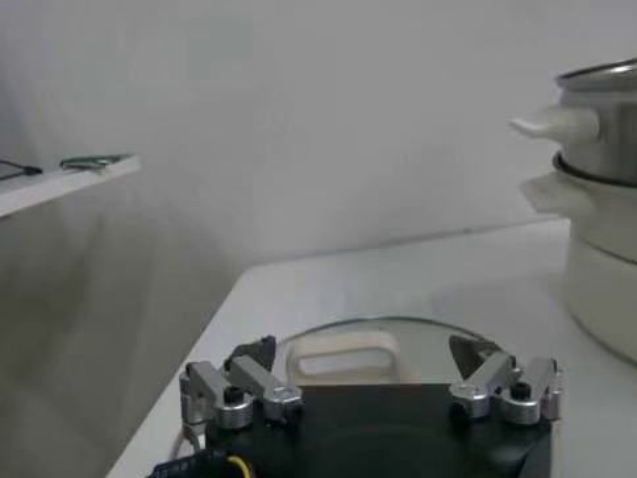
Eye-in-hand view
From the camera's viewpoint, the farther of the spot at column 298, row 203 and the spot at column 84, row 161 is the spot at column 298, row 203.
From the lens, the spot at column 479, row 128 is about 24.4 in away.
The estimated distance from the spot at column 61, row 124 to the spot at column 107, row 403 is 21.1 in.
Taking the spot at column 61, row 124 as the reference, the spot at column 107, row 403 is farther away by 6.8 in.
